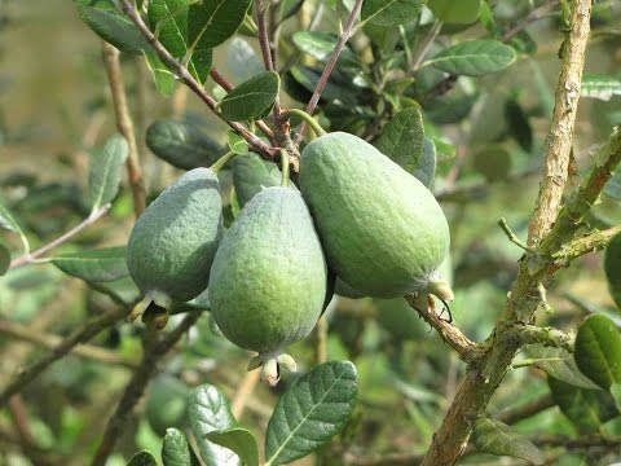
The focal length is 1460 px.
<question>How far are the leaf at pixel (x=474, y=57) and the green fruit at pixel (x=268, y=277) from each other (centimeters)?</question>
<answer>19.6</answer>
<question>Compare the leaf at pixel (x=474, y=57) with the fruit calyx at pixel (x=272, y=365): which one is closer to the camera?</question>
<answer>fruit calyx</answer>
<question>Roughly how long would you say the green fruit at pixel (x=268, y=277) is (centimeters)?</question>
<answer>6.2</answer>
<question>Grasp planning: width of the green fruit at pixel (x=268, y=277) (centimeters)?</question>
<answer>3.7</answer>
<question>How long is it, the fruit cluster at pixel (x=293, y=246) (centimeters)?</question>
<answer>10.7</answer>
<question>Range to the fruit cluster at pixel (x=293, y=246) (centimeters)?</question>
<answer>47.9</answer>
